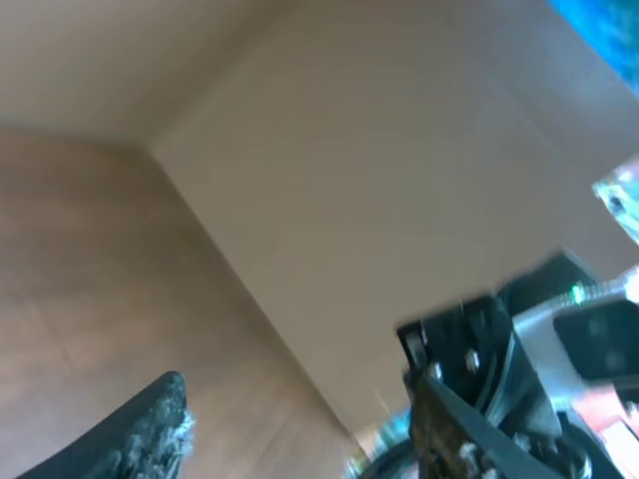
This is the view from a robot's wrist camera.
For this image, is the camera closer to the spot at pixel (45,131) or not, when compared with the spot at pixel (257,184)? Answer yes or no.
Yes
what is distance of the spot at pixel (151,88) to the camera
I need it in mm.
807 mm
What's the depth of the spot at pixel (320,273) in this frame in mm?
923 mm
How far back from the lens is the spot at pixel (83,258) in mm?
612 mm
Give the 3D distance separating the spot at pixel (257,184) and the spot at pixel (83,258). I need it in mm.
421 mm
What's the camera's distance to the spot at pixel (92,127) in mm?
788 mm
